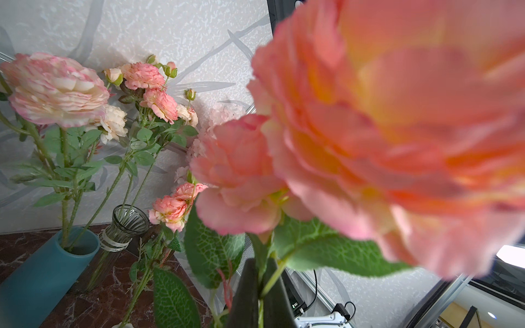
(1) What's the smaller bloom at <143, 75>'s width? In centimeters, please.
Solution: 5.1 cm
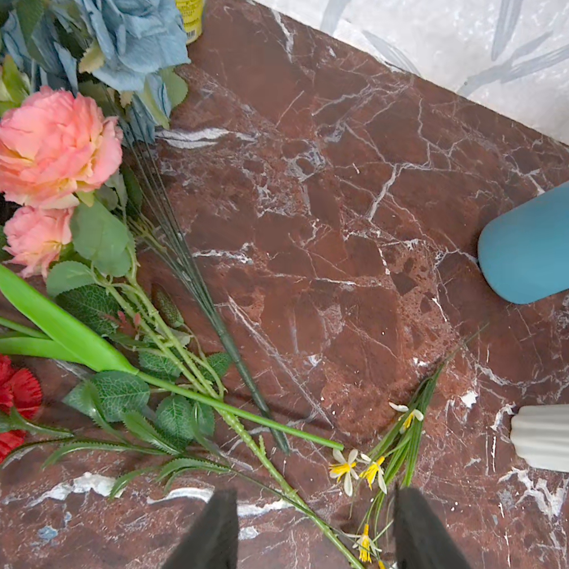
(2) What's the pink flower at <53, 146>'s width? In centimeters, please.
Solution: 7.2 cm
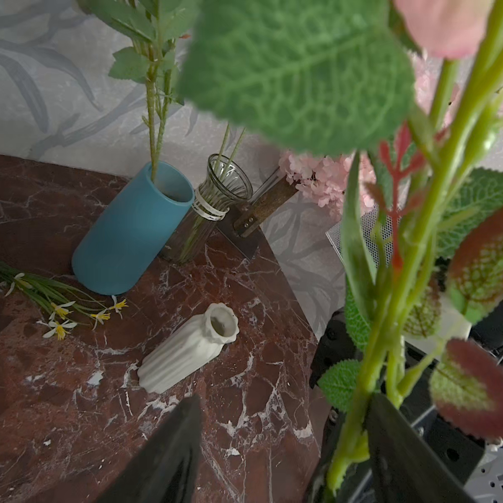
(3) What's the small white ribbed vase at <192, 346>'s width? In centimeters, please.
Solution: 5.6 cm
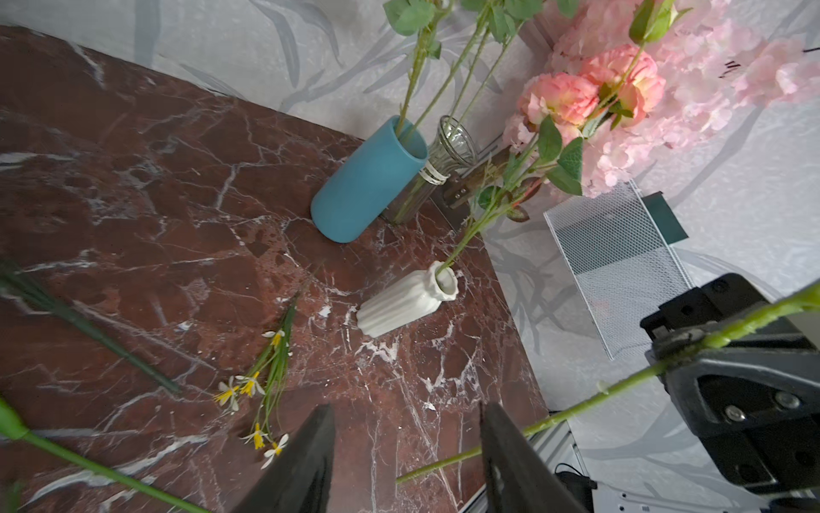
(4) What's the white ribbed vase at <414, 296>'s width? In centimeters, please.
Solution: 5.7 cm
